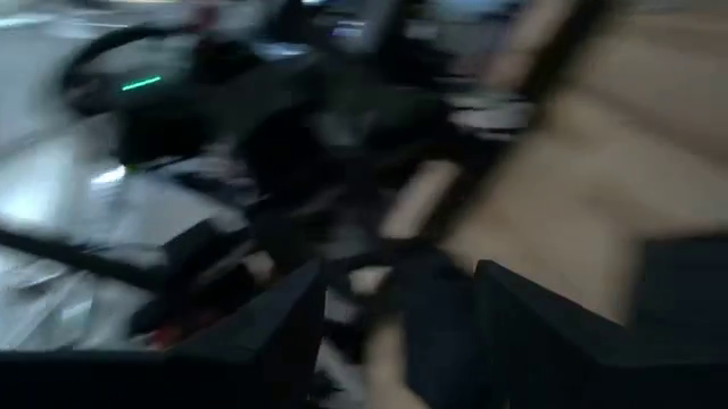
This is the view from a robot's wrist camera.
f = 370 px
<question>what is distance between point (638, 124) and point (527, 192)
I need it in cm.</question>
<answer>12.2 centimetres</answer>
<question>Say which is nearer to the lens: point (642, 344) or point (638, 124).</question>
<answer>point (642, 344)</answer>
<question>how much further back is point (609, 89) compared to point (201, 245)
I need it in cm.</question>
<answer>12.6 centimetres</answer>
<question>Quick one: point (527, 192) or point (585, 199), which is farther out from the camera?</question>
<answer>point (527, 192)</answer>
<question>From where this photo was taken, how far away is point (530, 320) in cm?</question>
<answer>7.6 centimetres</answer>
